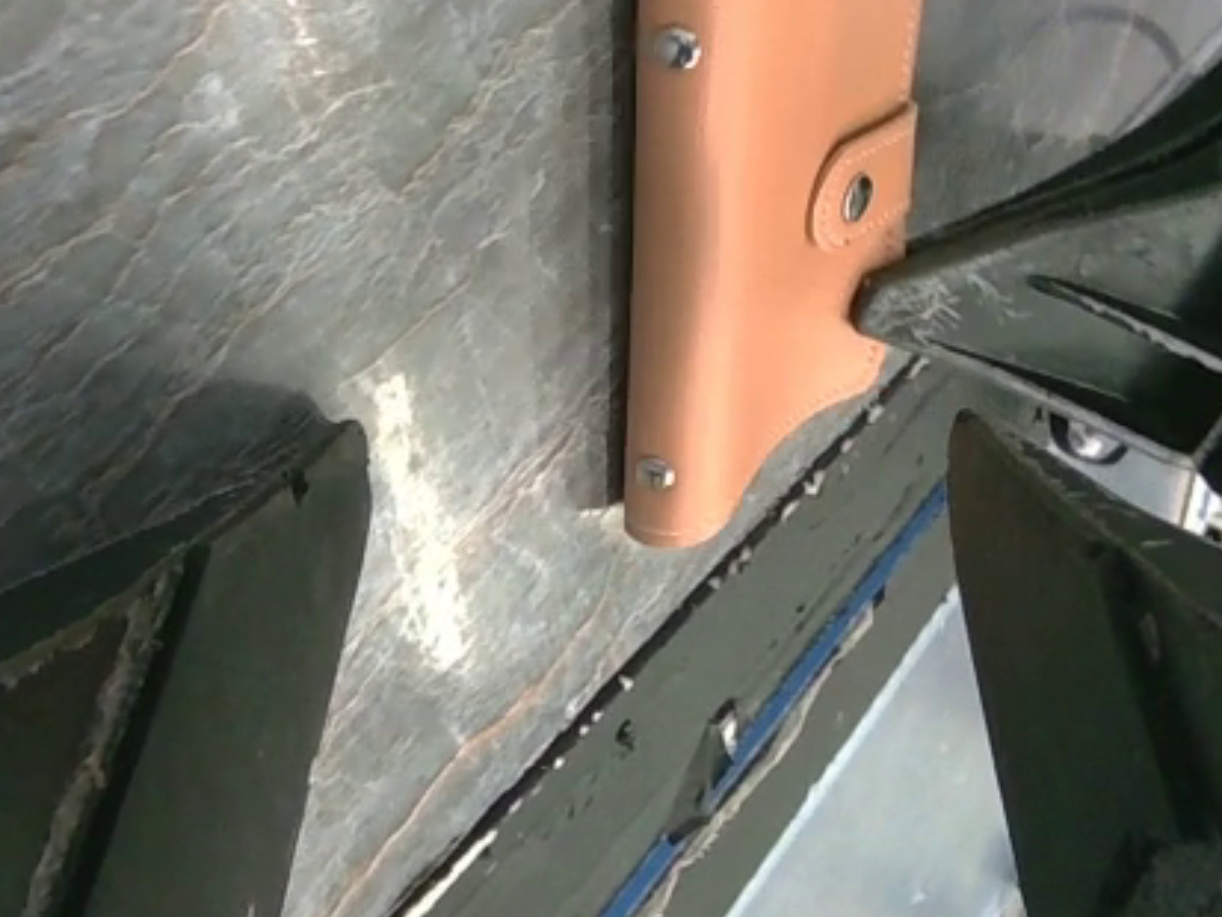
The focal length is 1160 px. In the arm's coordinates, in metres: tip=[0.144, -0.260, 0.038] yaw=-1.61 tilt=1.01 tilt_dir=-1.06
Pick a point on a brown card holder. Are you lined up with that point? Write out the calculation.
Brown card holder: pixel (776, 28)
Where the gripper would land if lowered vertically: (461, 376)
Error right in the image ≈ 0.051 m
Error up in the image ≈ 0.045 m
Image right, in the arm's axes = (cos(yaw), sin(yaw)) = (cos(-1.61), sin(-1.61)) = (-0.039, -0.999)
Image up, in the arm's axes = (-sin(yaw), cos(yaw)) = (0.999, -0.039)
Move = error right * image right + error up * image up = 0.051 * (-0.039, -0.999) + 0.045 * (0.999, -0.039) = (0.043, -0.053) m
Goal = tip + move = (0.144, -0.260) + (0.043, -0.053) = (0.187, -0.313) m
Distance to move = sqrt(0.043^2 + (-0.053)^2) = 0.068 m
Lined up (within 0.02 m)? 0.068 >= 0.02, so no
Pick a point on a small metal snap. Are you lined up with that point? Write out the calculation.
Small metal snap: pixel (679, 48)
Where the gripper would land if lowered vertically: (461, 376)
Error right in the image ≈ 0.036 m
Error up in the image ≈ 0.043 m
Image right, in the arm's axes = (cos(yaw), sin(yaw)) = (cos(-1.61), sin(-1.61)) = (-0.039, -0.999)
Image up, in the arm's axes = (-sin(yaw), cos(yaw)) = (0.999, -0.039)
Move = error right * image right + error up * image up = 0.036 * (-0.039, -0.999) + 0.043 * (0.999, -0.039) = (0.042, -0.038) m
Goal = tip + move = (0.144, -0.260) + (0.042, -0.038) = (0.186, -0.298) m
Distance to move = sqrt(0.042^2 + (-0.038)^2) = 0.057 m
Lined up (within 0.02 m)? 0.057 >= 0.02, so no
